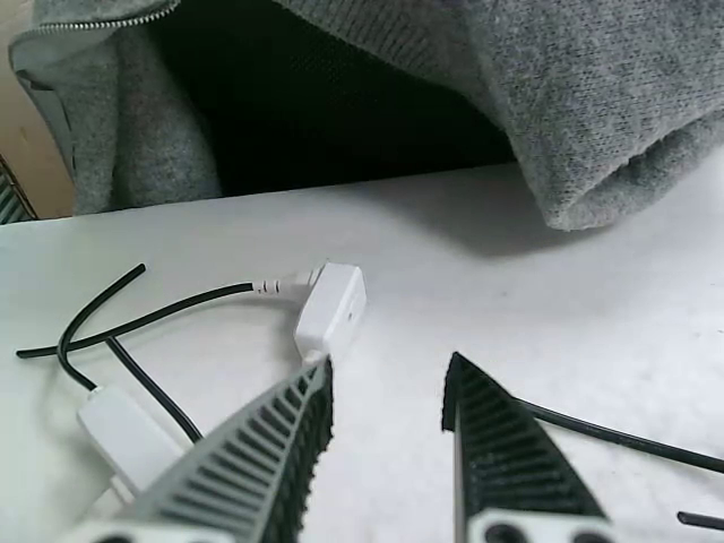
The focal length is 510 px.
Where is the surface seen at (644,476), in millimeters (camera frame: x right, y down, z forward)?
(105, 76, 186)

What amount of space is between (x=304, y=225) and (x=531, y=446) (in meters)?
0.234

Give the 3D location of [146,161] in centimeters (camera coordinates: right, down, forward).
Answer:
(-14.4, -7.3, 35.6)

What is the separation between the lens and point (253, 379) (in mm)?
241

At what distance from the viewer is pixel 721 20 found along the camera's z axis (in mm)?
215

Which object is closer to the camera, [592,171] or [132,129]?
[592,171]

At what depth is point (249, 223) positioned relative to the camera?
32.0 centimetres

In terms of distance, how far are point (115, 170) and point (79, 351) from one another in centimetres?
13.8

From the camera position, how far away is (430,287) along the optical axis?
0.264 meters

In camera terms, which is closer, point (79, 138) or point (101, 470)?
point (101, 470)

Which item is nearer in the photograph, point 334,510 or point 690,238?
point 334,510

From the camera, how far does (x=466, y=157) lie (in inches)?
14.34

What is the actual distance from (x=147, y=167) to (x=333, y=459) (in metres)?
0.251

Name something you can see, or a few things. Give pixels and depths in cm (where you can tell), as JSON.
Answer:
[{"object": "table", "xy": [542, 261], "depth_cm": 26.3}, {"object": "white connector block", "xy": [332, 302], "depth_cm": 23.7}, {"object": "black cable", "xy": [169, 307]}]

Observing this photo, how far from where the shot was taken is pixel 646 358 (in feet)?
0.723

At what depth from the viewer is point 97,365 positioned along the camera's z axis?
26.1cm

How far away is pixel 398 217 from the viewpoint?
0.304 m

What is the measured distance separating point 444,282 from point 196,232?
0.158 metres
